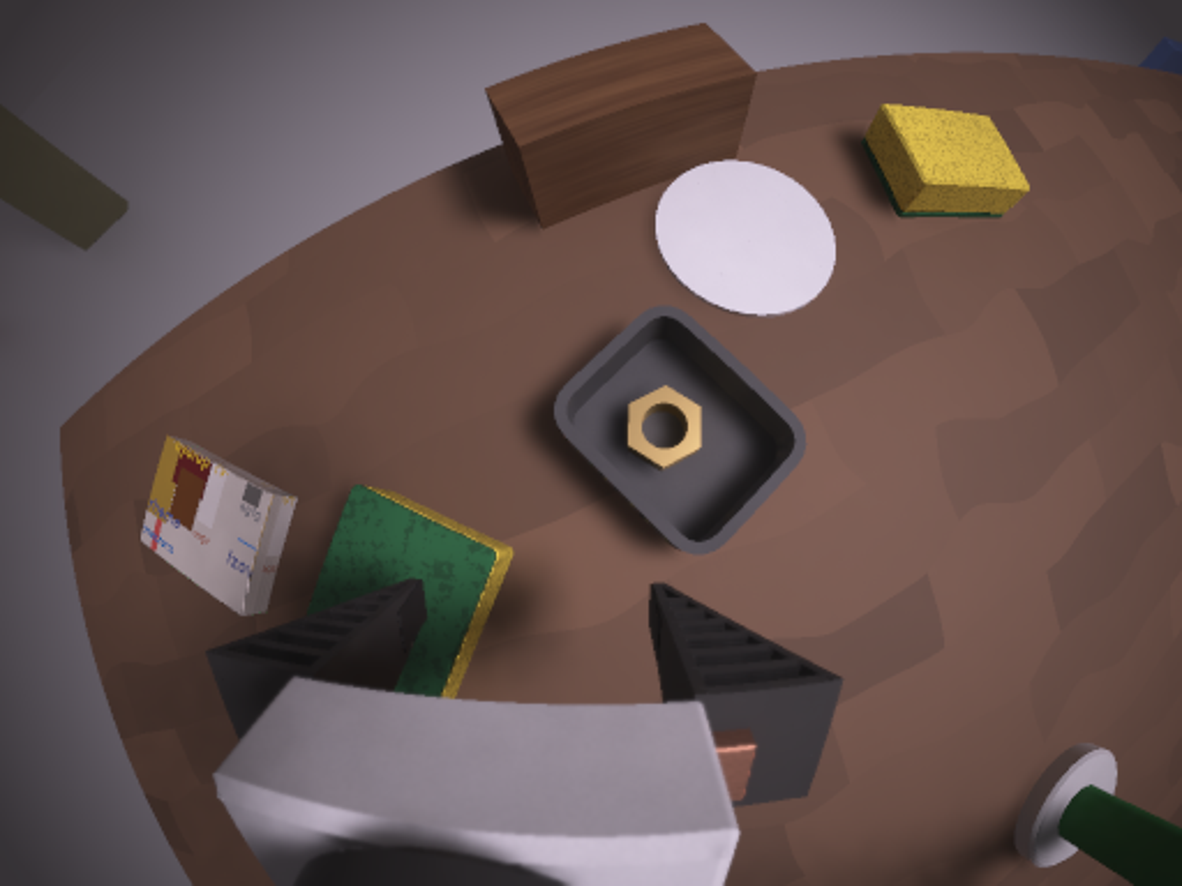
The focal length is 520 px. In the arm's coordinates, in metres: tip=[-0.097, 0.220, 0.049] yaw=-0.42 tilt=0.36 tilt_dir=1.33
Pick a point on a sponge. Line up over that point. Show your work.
Sponge: pixel (428, 552)
Where the gripper would land: (565, 579)
Offset right in the picture ≈ -0.053 m
Offset up in the picture ≈ 0.013 m
Picture right, in the arm's axes = (cos(yaw), sin(yaw)) = (cos(-0.42), sin(-0.42)) = (0.913, -0.408)
Picture up, in the arm's axes = (-sin(yaw), cos(yaw)) = (0.408, 0.913)
Move = offset right · picture right + offset up · picture up = -0.053 · (0.913, -0.408) + 0.013 · (0.408, 0.913) = (-0.043, 0.033) m
Target = tip + move = (-0.097, 0.220) + (-0.043, 0.033) = (-0.140, 0.253) m
Distance to move = √((-0.043)² + 0.033²) = 0.054 m
Lined up before the move (within 0.02 m)? 0.054 ≥ 0.02, so no
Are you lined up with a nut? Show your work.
Nut: pixel (663, 404)
Where the gripper would land: (565, 579)
Offset right in the picture ≈ 0.047 m
Offset up in the picture ≈ 0.079 m
Picture right, in the arm's axes = (cos(yaw), sin(yaw)) = (cos(-0.42), sin(-0.42)) = (0.913, -0.408)
Picture up, in the arm's axes = (-sin(yaw), cos(yaw)) = (0.408, 0.913)
Move = offset right · picture right + offset up · picture up = 0.047 · (0.913, -0.408) + 0.079 · (0.408, 0.913) = (0.075, 0.053) m
Target = tip + move = (-0.097, 0.220) + (0.075, 0.053) = (-0.022, 0.273) m
Distance to move = √(0.075² + 0.053²) = 0.092 m
Lined up (within 0.02 m)? 0.092 ≥ 0.02, so no
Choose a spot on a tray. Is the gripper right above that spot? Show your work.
Tray: pixel (728, 432)
Where the gripper would land: (565, 579)
Offset right in the picture ≈ 0.078 m
Offset up in the picture ≈ 0.069 m
Picture right, in the arm's axes = (cos(yaw), sin(yaw)) = (cos(-0.42), sin(-0.42)) = (0.913, -0.408)
Picture up, in the arm's axes = (-sin(yaw), cos(yaw)) = (0.408, 0.913)
Move = offset right · picture right + offset up · picture up = 0.078 · (0.913, -0.408) + 0.069 · (0.408, 0.913) = (0.099, 0.031) m
Target = tip + move = (-0.097, 0.220) + (0.099, 0.031) = (0.002, 0.251) m
Distance to move = √(0.099² + 0.031²) = 0.104 m
Lined up (within 0.02 m)? 0.104 ≥ 0.02, so no
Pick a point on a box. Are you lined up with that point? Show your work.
Box: pixel (218, 524)
Where the gripper would land: (565, 579)
Offset right in the picture ≈ -0.191 m
Offset up in the picture ≈ 0.018 m
Picture right, in the arm's axes = (cos(yaw), sin(yaw)) = (cos(-0.42), sin(-0.42)) = (0.913, -0.408)
Picture up, in the arm's axes = (-sin(yaw), cos(yaw)) = (0.408, 0.913)
Move = offset right · picture right + offset up · picture up = -0.191 · (0.913, -0.408) + 0.018 · (0.408, 0.913) = (-0.167, 0.094) m
Target = tip + move = (-0.097, 0.220) + (-0.167, 0.094) = (-0.264, 0.314) m
Distance to move = √((-0.167)² + 0.094²) = 0.192 m
Lined up (within 0.02 m)? 0.192 ≥ 0.02, so no
